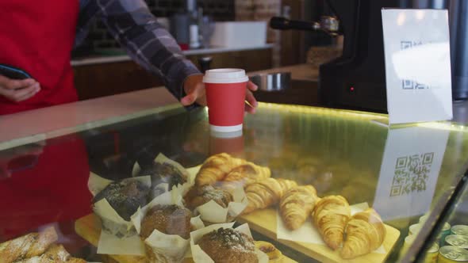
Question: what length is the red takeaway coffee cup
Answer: 13.0cm.

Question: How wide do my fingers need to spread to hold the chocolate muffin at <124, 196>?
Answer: 8.3cm.

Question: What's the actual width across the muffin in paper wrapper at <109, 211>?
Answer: 9.0cm.

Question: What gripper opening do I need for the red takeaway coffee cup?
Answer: 7.8cm.

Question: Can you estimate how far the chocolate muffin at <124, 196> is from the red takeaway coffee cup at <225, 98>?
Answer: 40.3cm.

